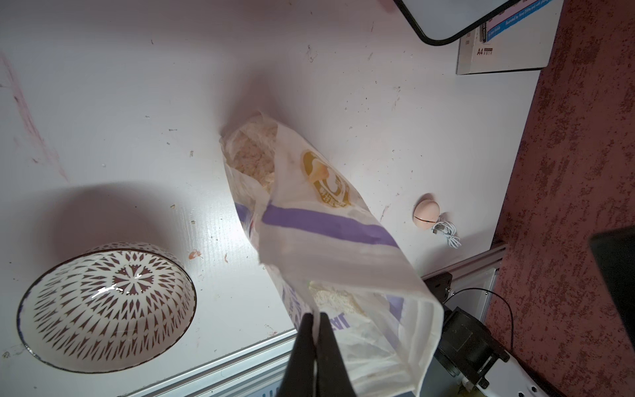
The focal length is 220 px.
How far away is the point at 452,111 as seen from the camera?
35.8 centimetres

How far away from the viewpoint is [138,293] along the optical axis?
22.9cm

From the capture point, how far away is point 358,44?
10.34 inches

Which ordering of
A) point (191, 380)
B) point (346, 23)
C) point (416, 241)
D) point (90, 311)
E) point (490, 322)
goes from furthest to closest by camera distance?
point (490, 322) > point (416, 241) > point (191, 380) > point (346, 23) > point (90, 311)

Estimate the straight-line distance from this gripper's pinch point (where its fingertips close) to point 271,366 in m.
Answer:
0.34

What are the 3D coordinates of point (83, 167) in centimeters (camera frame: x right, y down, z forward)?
(-20.2, -2.4, 19.3)

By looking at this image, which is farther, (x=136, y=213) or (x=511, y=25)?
(x=511, y=25)

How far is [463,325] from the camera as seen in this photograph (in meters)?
0.35

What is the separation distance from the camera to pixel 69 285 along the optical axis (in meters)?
0.19

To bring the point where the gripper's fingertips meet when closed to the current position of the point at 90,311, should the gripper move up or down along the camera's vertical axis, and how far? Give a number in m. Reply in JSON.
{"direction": "down", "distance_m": 0.050}

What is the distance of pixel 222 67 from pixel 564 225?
69.8cm

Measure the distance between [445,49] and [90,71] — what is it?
1.329 feet

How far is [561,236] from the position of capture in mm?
480

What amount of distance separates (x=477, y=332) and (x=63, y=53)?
56.1 centimetres

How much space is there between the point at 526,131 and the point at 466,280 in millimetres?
354

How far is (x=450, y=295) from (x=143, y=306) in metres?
0.58

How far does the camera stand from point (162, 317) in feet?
0.76

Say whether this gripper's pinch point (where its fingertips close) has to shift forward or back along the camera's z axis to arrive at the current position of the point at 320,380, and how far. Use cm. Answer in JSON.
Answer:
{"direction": "back", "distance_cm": 3.3}

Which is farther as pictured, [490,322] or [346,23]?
[490,322]

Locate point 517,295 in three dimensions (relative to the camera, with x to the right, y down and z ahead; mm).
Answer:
(523, 238, 575)

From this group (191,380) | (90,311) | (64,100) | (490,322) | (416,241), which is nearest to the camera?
(64,100)

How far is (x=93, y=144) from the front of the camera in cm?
19.2

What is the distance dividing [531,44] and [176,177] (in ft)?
1.88

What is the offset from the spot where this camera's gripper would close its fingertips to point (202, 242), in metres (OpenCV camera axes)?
(-0.129, -0.002, 0.159)

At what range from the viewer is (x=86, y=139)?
189 millimetres

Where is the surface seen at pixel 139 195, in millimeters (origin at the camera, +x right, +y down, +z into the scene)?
(-171, -1, 216)
